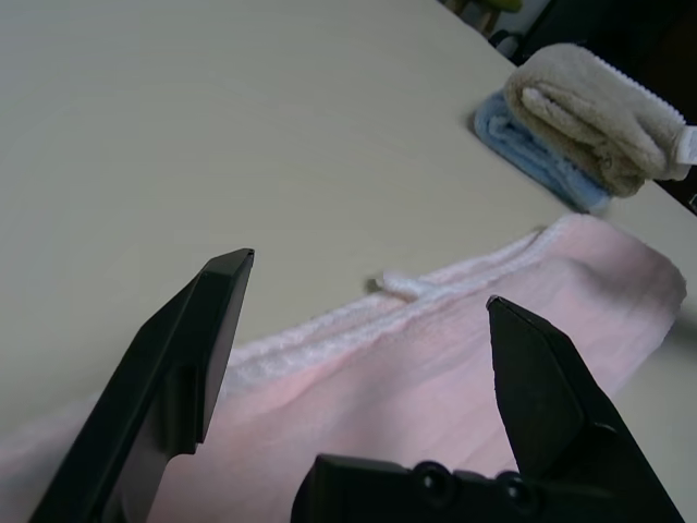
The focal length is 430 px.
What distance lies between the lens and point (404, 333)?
0.777ft

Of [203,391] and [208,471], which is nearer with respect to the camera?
[203,391]

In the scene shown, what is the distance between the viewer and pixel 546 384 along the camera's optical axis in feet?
0.308

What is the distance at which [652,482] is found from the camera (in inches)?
2.78

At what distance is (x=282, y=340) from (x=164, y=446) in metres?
0.138

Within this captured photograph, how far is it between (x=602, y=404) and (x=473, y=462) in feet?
0.461

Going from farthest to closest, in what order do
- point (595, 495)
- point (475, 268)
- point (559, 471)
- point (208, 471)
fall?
point (475, 268) > point (208, 471) > point (559, 471) > point (595, 495)

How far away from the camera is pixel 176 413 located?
0.259ft

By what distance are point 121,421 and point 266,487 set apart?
0.128 m

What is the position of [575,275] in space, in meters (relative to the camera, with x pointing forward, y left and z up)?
(0.327, -0.174, -0.008)

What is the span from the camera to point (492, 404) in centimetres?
22.9

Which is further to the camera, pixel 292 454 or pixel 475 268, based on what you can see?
pixel 475 268

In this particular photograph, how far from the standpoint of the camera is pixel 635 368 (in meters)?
0.291

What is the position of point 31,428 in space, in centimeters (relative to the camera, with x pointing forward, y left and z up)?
(15.7, 11.7, -6.1)

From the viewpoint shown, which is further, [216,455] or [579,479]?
[216,455]

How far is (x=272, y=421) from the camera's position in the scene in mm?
188

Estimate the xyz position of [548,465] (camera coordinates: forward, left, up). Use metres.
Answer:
(0.087, -0.041, -0.041)

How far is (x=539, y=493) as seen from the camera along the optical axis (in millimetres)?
60

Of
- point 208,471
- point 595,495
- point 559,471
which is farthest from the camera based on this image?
point 208,471

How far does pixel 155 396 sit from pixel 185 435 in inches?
0.70

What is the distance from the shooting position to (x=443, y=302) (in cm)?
26.0

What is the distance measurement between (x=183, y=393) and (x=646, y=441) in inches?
11.22
